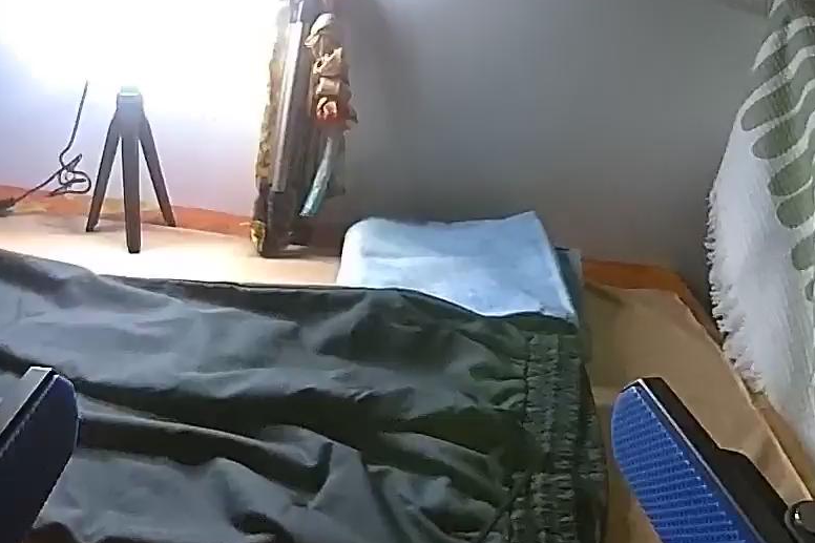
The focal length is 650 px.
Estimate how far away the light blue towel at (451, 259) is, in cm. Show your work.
Actual span ≈ 23.3 cm
Edges: (343, 253), (561, 266)
Span in the image = √((561 - 343)² + (266 - 253)²) = 218 px
Distance = focal length × actual span / span in the image = 650 × 23.3 / 218 = 69.5 cm
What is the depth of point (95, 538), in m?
0.332
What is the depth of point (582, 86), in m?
0.787
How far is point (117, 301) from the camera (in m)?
0.603
